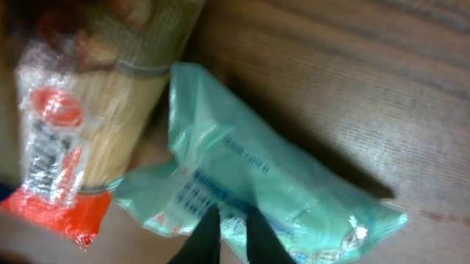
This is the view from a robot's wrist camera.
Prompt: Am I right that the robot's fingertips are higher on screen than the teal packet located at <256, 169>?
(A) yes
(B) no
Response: B

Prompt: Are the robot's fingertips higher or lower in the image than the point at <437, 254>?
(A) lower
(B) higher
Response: B

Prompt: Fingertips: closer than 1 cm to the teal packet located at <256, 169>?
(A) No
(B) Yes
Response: A

